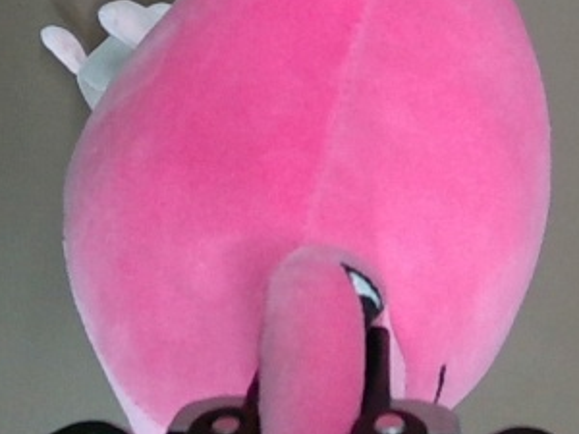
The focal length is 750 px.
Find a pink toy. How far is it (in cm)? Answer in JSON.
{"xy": [329, 110], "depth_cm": 17.2}
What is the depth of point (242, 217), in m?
0.161
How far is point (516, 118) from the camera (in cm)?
19.8
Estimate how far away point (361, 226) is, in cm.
16.0
